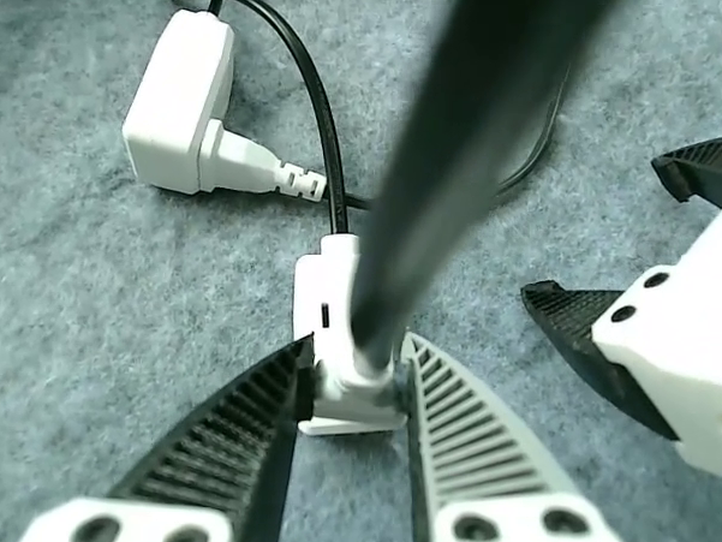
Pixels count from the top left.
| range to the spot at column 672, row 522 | 0.16 meters. |
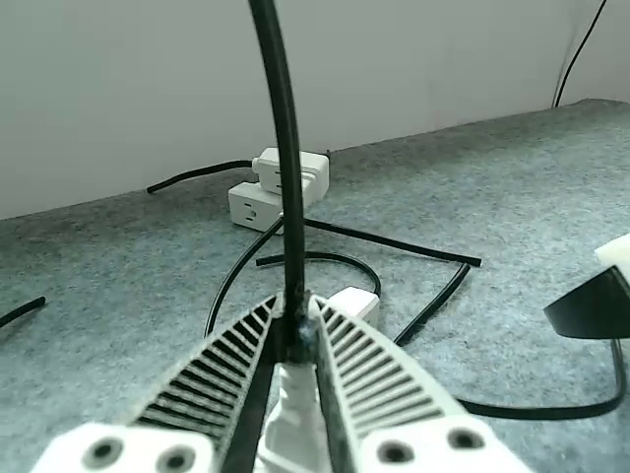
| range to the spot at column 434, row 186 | 0.40 meters. |
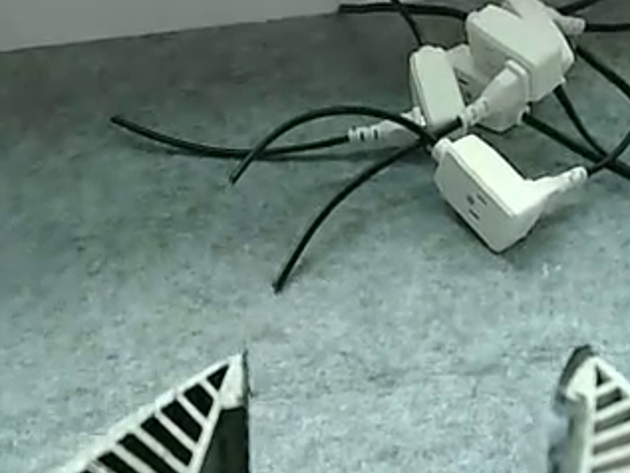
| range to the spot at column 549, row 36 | 0.45 meters. |
